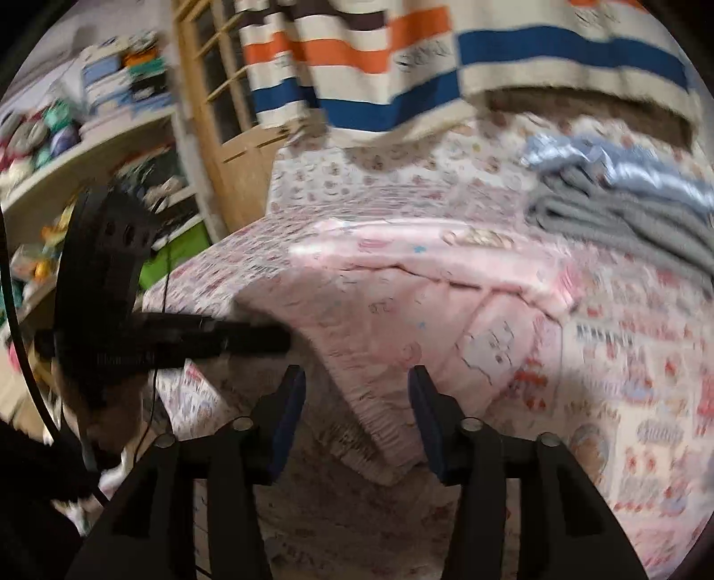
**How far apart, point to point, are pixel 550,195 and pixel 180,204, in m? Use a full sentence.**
Between pixel 550,195 and pixel 180,204, the distance is 1.42 m.

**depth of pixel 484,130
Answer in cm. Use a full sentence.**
The camera sees pixel 484,130 at a depth of 40 cm.

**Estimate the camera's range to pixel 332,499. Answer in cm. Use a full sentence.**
Measured from the camera, pixel 332,499 is 11 cm away.

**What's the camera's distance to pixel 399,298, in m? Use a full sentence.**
From the lens, pixel 399,298 is about 0.19 m away.

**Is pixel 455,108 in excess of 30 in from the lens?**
No.

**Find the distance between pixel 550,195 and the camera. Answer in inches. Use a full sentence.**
Along the camera's viewing axis, pixel 550,195 is 10 in out.

